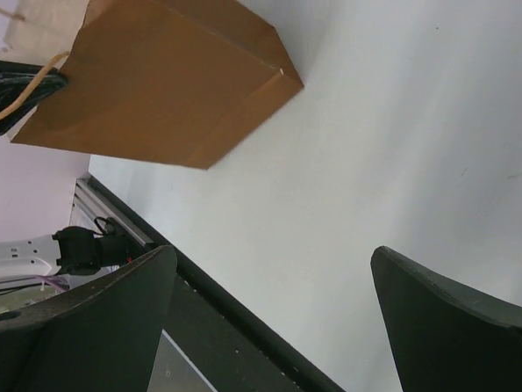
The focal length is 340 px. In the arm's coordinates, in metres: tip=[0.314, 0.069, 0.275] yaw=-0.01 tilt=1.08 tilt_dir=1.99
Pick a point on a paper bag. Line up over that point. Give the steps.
Paper bag: at (175, 79)
Spot straight below the gripper: (430, 238)
Error right in the picture ≈ -0.197 m
Error up in the picture ≈ 0.162 m
Picture right, in the arm's axes = (cos(yaw), sin(yaw)) = (cos(-0.01), sin(-0.01)) = (1.000, -0.010)
Picture up, in the arm's axes = (-sin(yaw), cos(yaw)) = (0.010, 1.000)
Move = error right × picture right + error up × picture up = -0.197 × (1.000, -0.010) + 0.162 × (0.010, 1.000) = (-0.195, 0.164) m
New position = tip + move = (0.314, 0.069) + (-0.195, 0.164) = (0.119, 0.233) m
Length of the move = √((-0.195)² + 0.164²) = 0.255 m
Already lined up (within 0.02 m)? 0.255 ≥ 0.02, so no
